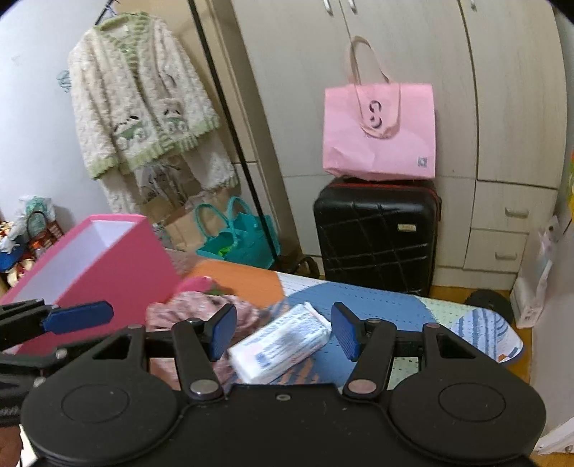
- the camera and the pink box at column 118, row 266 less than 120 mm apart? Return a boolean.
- false
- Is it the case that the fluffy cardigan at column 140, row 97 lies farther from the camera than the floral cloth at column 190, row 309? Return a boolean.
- true
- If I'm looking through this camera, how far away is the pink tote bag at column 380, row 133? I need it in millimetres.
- 611 mm
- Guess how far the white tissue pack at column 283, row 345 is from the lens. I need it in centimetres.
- 20.2 cm
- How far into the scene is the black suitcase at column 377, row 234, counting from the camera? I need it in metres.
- 0.680 m
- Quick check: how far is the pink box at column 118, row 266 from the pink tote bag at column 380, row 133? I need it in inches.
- 25.4 in
